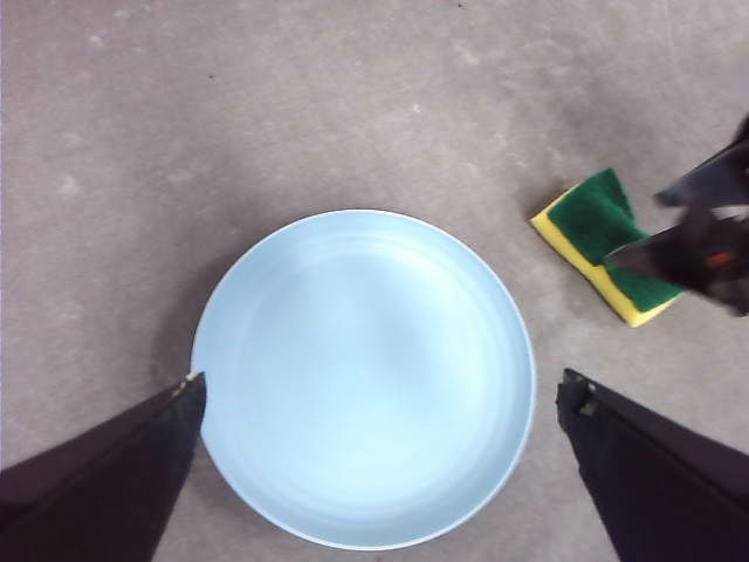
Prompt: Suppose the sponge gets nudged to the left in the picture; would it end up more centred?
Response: yes

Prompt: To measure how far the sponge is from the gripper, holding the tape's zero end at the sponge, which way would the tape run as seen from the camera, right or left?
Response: left

